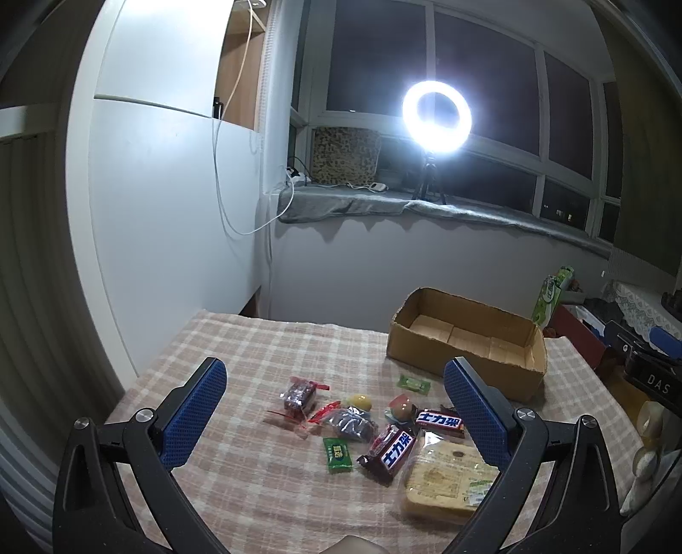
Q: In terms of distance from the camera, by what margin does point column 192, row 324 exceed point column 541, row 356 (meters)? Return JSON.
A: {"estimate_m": 0.121}
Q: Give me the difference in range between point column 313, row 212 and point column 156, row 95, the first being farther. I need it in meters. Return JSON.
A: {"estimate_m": 0.552}
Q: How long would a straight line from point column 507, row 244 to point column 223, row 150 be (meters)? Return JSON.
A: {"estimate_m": 0.926}
